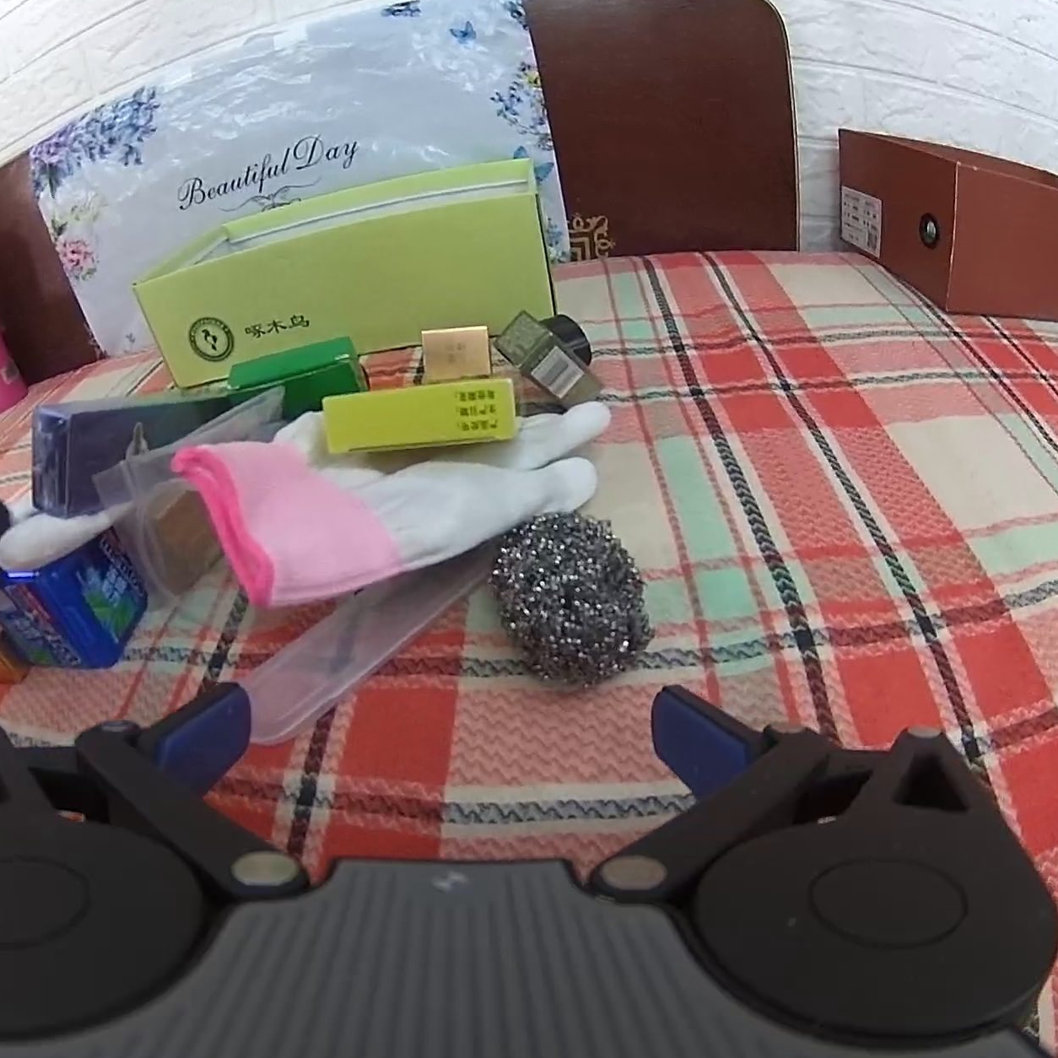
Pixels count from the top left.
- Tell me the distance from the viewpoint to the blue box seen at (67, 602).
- about 20.7cm
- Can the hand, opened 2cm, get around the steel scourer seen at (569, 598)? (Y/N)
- N
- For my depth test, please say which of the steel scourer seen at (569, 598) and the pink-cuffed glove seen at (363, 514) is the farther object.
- the pink-cuffed glove
